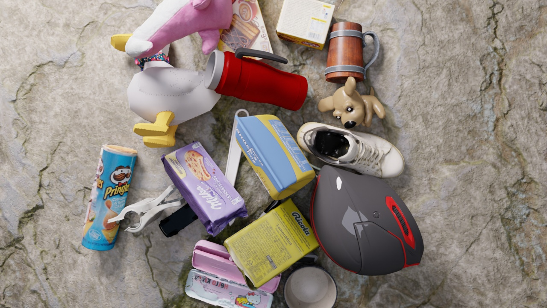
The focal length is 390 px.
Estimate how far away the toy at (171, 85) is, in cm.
82.4
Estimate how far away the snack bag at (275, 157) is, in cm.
76.7
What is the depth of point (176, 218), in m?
0.868
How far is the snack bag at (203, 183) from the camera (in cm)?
83.5
